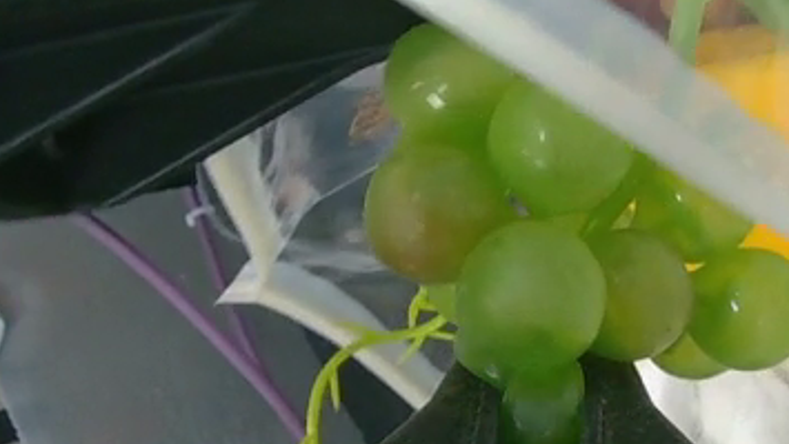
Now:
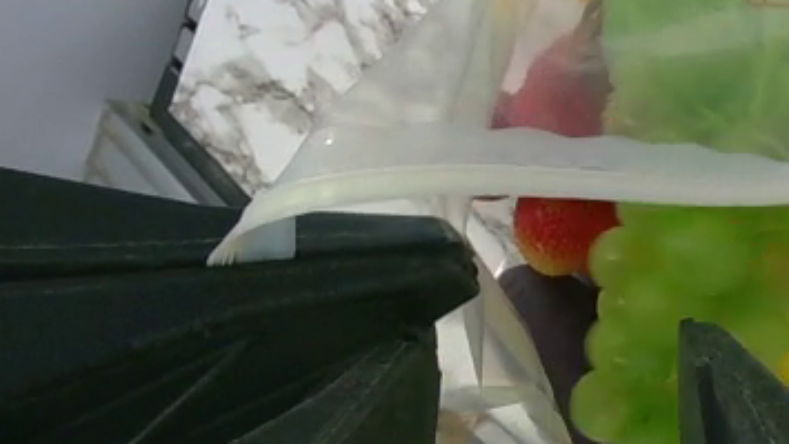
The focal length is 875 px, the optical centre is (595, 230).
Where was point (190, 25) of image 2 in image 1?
out of view
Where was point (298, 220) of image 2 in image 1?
moved
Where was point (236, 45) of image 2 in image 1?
out of view
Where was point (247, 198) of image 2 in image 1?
out of view
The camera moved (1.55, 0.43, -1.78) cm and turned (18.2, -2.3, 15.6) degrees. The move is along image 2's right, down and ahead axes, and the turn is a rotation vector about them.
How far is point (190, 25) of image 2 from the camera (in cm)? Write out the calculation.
Match in image 1: out of view, so can't triangulate
Estimated depth ≈ 58.1 cm
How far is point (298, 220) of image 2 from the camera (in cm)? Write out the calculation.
Match in image 1: it moved, so can't triangulate
Estimated depth ≈ 13.4 cm
